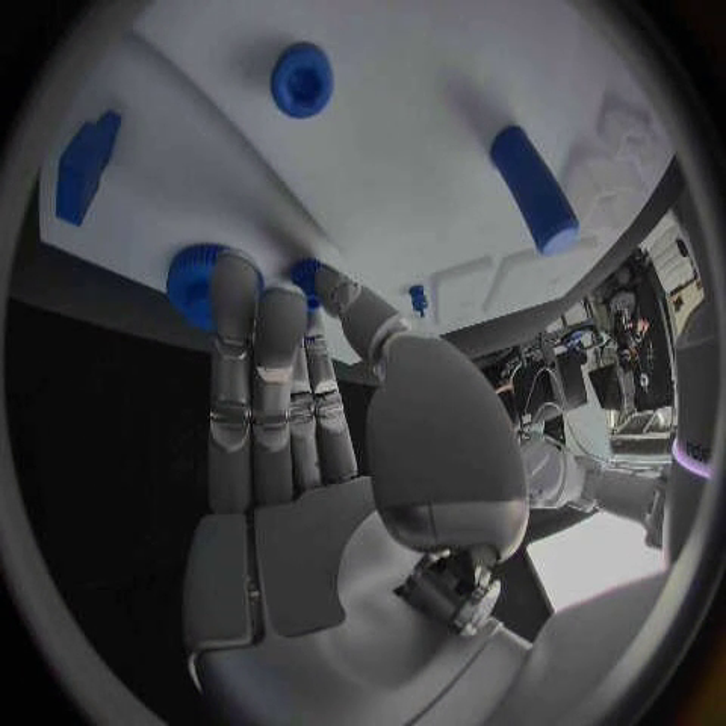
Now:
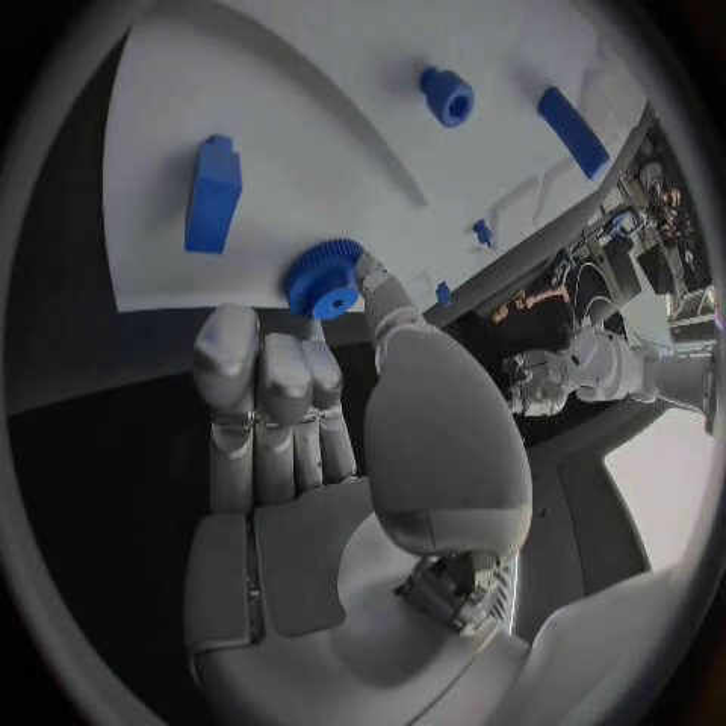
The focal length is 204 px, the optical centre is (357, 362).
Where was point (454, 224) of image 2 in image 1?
[382, 279]
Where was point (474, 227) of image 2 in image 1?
[409, 291]
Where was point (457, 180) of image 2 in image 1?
[381, 223]
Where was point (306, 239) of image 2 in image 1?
[192, 237]
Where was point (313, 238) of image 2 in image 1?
[200, 238]
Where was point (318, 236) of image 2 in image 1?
[205, 238]
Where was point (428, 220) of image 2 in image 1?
[347, 262]
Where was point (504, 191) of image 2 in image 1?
[450, 261]
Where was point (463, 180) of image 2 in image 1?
[391, 226]
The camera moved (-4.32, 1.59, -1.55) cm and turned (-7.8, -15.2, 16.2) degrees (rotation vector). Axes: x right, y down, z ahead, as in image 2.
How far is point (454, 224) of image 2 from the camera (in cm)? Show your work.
Same point in image 1: (382, 279)
Lens distortion: too large to triangulate
Depth ≈ 14.4 cm
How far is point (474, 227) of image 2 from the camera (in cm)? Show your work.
Same point in image 1: (409, 291)
Lens distortion: too large to triangulate
Depth ≈ 15.6 cm
